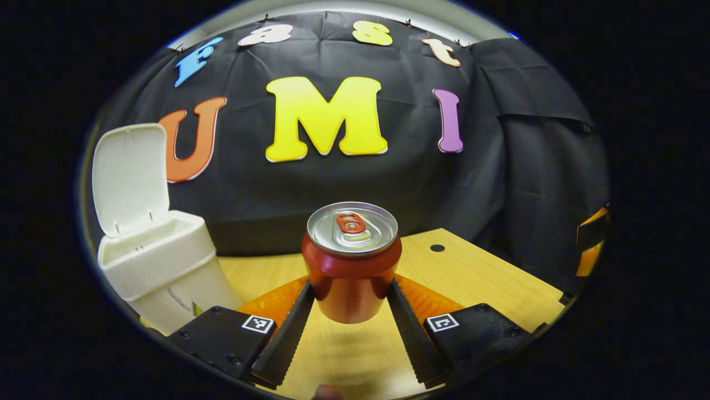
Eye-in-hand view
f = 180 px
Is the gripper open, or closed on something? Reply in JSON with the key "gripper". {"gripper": "closed on something"}
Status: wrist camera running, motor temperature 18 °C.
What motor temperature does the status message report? The reported motor temperature is 18 °C.
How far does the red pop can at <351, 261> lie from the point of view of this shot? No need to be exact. approx. 9 cm
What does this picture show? A fisheye view shows a gripper around a red drink can over a wooden table, with a white flip-top bin to the left and colourful letters on a black cloth behind.
